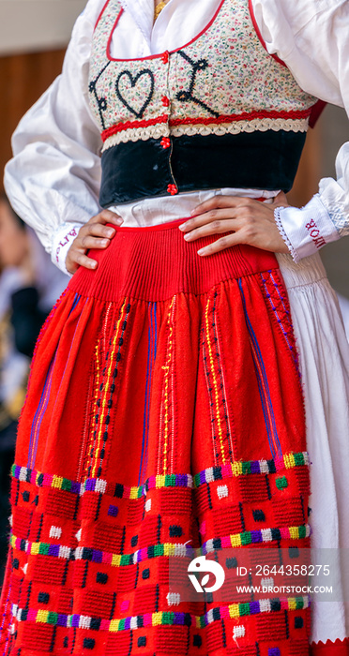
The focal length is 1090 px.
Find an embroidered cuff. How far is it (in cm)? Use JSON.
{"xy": [306, 228], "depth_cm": 153.4}
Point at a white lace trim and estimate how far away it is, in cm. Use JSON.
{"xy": [207, 129], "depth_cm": 153.5}
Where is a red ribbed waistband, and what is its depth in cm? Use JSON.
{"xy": [163, 265], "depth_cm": 153.4}
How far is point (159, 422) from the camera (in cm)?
144.7
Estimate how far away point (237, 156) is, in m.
1.537
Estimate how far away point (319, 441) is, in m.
1.449
